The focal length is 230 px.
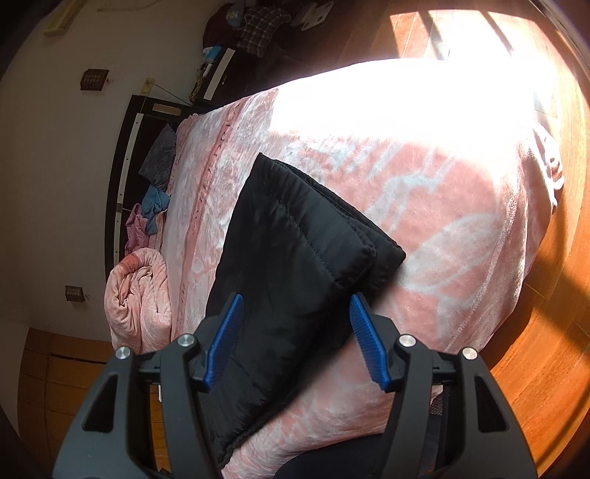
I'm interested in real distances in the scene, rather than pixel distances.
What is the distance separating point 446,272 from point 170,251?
1089 millimetres

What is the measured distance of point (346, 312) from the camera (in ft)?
0.465

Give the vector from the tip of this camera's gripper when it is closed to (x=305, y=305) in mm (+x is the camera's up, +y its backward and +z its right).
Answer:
(-7, -21, 5)

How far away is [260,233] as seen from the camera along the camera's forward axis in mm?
216

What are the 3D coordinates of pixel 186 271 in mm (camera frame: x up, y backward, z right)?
(-85, -605, -320)

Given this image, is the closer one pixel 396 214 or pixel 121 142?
pixel 396 214

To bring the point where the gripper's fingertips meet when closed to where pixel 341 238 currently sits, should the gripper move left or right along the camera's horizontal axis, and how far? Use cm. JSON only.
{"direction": "right", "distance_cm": 2.7}

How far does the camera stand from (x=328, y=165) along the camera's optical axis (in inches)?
7.52

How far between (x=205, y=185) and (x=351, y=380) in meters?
0.543

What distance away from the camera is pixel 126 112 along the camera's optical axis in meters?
1.226

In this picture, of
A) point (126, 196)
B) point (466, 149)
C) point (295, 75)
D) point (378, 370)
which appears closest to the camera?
point (378, 370)

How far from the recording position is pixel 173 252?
89.0cm

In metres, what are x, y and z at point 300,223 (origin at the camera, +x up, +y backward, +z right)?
(0.014, -0.171, 0.003)

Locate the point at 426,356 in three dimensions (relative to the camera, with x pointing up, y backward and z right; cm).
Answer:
(-4.1, -6.4, 4.7)

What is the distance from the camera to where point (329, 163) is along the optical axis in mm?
190

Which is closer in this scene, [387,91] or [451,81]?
[451,81]

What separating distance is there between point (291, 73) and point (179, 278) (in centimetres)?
123.3

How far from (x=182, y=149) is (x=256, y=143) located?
1236 mm

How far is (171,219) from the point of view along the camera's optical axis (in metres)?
1.085

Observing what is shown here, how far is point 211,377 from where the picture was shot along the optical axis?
0.063 meters

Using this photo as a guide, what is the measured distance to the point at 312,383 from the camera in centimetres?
16.3

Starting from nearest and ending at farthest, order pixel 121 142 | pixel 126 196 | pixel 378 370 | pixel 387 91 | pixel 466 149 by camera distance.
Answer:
1. pixel 378 370
2. pixel 466 149
3. pixel 387 91
4. pixel 121 142
5. pixel 126 196

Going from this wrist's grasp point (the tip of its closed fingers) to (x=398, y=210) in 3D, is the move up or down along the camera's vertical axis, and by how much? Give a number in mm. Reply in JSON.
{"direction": "up", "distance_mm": 57}

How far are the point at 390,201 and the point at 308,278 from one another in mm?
76

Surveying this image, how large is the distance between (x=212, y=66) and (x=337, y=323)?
1.803 metres

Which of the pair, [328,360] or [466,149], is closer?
[466,149]

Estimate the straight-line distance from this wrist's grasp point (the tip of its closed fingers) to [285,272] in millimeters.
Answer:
50
